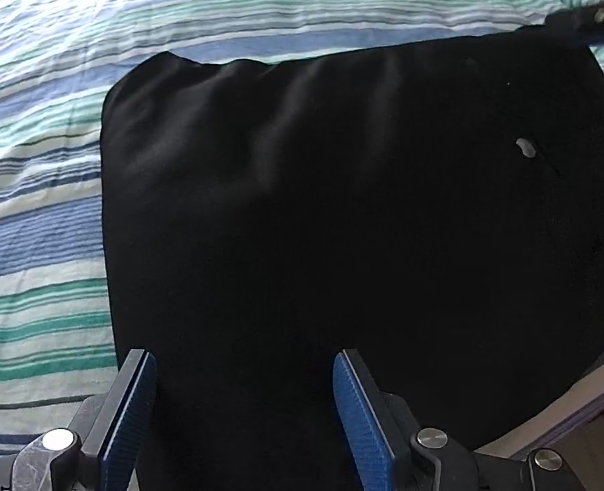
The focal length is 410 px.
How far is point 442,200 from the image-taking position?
173 millimetres

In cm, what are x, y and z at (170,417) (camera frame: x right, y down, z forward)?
(-4.2, 5.6, 12.1)

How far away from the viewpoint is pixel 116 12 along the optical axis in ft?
1.51

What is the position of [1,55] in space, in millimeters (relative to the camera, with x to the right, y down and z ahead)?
(-398, -269, 407)

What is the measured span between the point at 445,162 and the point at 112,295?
0.15 metres

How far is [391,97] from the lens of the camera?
0.647 feet

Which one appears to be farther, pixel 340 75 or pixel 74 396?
pixel 340 75

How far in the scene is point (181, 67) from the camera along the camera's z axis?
23.0 cm

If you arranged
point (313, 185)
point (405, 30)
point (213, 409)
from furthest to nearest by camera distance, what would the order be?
point (405, 30), point (313, 185), point (213, 409)

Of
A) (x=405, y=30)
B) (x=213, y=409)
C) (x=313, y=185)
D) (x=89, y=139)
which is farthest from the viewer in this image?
(x=405, y=30)

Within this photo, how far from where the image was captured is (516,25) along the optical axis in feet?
1.52

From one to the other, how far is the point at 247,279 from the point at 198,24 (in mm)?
377

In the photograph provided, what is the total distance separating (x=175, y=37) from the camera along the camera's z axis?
1.243 ft

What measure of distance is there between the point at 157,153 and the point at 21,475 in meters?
0.15

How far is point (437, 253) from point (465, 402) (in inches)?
2.36

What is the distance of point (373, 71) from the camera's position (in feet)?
0.69

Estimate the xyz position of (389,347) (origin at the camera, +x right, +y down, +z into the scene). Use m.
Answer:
(0.032, 0.036, 0.143)

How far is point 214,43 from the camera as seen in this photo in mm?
365

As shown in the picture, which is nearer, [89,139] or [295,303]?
[295,303]

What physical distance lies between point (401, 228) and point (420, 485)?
111mm

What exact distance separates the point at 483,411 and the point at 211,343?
0.344ft

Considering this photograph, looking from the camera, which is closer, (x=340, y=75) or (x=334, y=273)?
(x=334, y=273)

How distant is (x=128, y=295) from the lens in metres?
0.14
